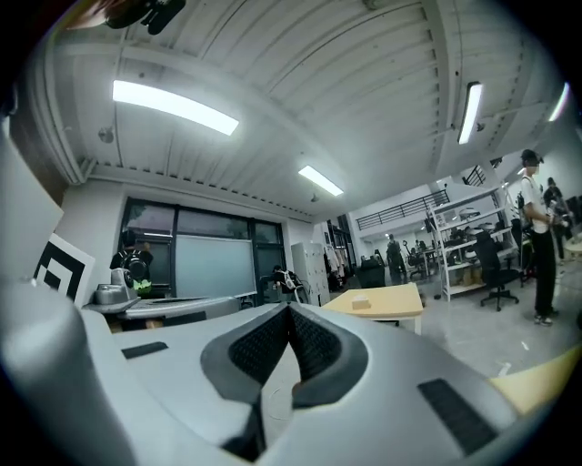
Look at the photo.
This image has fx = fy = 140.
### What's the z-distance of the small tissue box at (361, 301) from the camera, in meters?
1.10

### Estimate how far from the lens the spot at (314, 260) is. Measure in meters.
3.37

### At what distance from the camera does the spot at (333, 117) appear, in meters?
1.30

